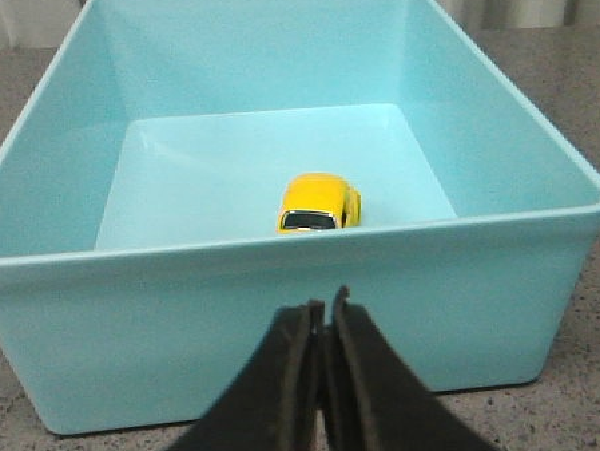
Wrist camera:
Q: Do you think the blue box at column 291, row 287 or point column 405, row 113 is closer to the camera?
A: the blue box at column 291, row 287
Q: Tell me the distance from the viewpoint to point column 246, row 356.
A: around 10.3 in
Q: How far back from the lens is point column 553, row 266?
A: around 9.7 in
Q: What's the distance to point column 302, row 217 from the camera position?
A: around 13.5 in
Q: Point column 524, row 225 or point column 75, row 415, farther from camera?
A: point column 75, row 415
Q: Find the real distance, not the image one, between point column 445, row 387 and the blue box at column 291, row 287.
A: around 3.9 in
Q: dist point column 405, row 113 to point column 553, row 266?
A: around 11.1 in
